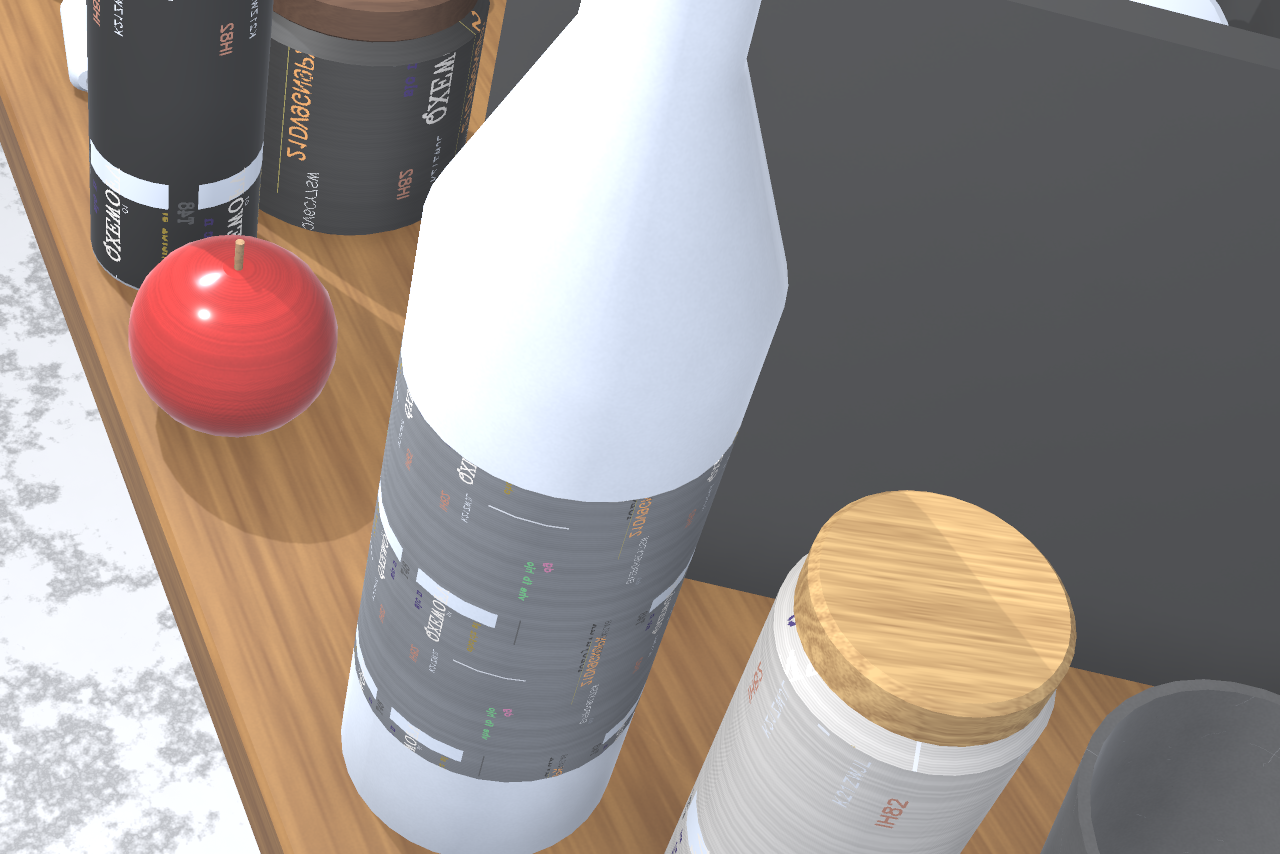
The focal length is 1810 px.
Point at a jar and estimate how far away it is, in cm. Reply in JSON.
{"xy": [887, 687], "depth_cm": 36.3}
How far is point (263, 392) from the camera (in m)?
0.52
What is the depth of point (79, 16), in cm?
65.2
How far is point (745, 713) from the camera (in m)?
0.41
